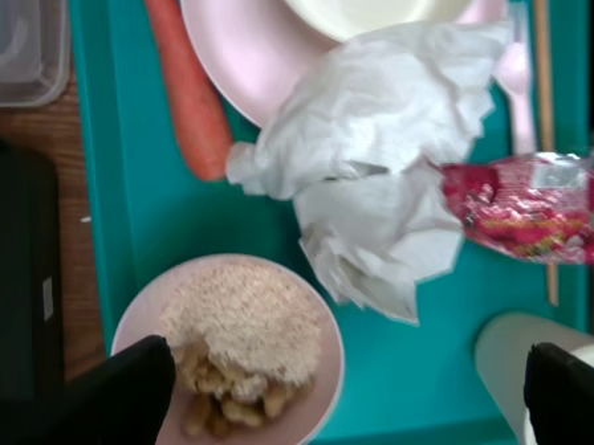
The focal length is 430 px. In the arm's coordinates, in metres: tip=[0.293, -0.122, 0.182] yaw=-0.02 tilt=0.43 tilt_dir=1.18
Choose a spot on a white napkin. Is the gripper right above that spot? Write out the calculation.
White napkin: pixel (381, 115)
Going straight down, the gripper lands at: (308, 262)
Gap right in the picture ≈ 0.036 m
Gap up in the picture ≈ 0.074 m
Picture right, in the arm's axes = (cos(yaw), sin(yaw)) = (cos(-0.02), sin(-0.02)) = (1.000, -0.020)
Picture up, in the arm's axes = (-sin(yaw), cos(yaw)) = (0.020, 1.000)
Move = gap right * picture right + gap up * picture up = 0.036 * (1.000, -0.020) + 0.074 * (0.020, 1.000) = (0.037, 0.073) m
Goal = tip + move = (0.293, -0.122) + (0.037, 0.073) = (0.330, -0.049) m
Distance to move = sqrt(0.037^2 + 0.073^2) = 0.082 m
Lined up (within 0.02 m)? 0.082 >= 0.02, so no
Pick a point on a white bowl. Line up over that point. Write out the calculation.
White bowl: pixel (352, 1)
Going straight down, the gripper lands at: (308, 262)
Gap right in the picture ≈ 0.027 m
Gap up in the picture ≈ 0.148 m
Picture right, in the arm's axes = (cos(yaw), sin(yaw)) = (cos(-0.02), sin(-0.02)) = (1.000, -0.020)
Picture up, in the arm's axes = (-sin(yaw), cos(yaw)) = (0.020, 1.000)
Move = gap right * picture right + gap up * picture up = 0.027 * (1.000, -0.020) + 0.148 * (0.020, 1.000) = (0.030, 0.147) m
Goal = tip + move = (0.293, -0.122) + (0.030, 0.147) = (0.323, 0.025) m
Distance to move = sqrt(0.030^2 + 0.147^2) = 0.150 m
Already lined up (within 0.02 m)? 0.150 >= 0.02, so no
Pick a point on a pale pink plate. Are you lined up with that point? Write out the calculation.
Pale pink plate: pixel (260, 48)
Going straight down, the gripper lands at: (308, 262)
Gap right in the picture ≈ -0.026 m
Gap up in the picture ≈ 0.117 m
Picture right, in the arm's axes = (cos(yaw), sin(yaw)) = (cos(-0.02), sin(-0.02)) = (1.000, -0.020)
Picture up, in the arm's axes = (-sin(yaw), cos(yaw)) = (0.020, 1.000)
Move = gap right * picture right + gap up * picture up = -0.026 * (1.000, -0.020) + 0.117 * (0.020, 1.000) = (-0.024, 0.118) m
Goal = tip + move = (0.293, -0.122) + (-0.024, 0.118) = (0.269, -0.004) m
Distance to move = sqrt((-0.024)^2 + 0.118^2) = 0.120 m
Lined up (within 0.02 m)? 0.120 >= 0.02, so no
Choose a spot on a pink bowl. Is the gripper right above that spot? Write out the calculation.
Pink bowl: pixel (313, 411)
Going straight down, the gripper lands at: (308, 262)
Gap right in the picture ≈ 0.005 m
Gap up in the picture ≈ -0.089 m
Picture right, in the arm's axes = (cos(yaw), sin(yaw)) = (cos(-0.02), sin(-0.02)) = (1.000, -0.020)
Picture up, in the arm's axes = (-sin(yaw), cos(yaw)) = (0.020, 1.000)
Move = gap right * picture right + gap up * picture up = 0.005 * (1.000, -0.020) + (-0.089) * (0.020, 1.000) = (0.003, -0.089) m
Goal = tip + move = (0.293, -0.122) + (0.003, -0.089) = (0.296, -0.211) m
Distance to move = sqrt(0.003^2 + (-0.089)^2) = 0.089 m
Lined up (within 0.02 m)? 0.089 >= 0.02, so no
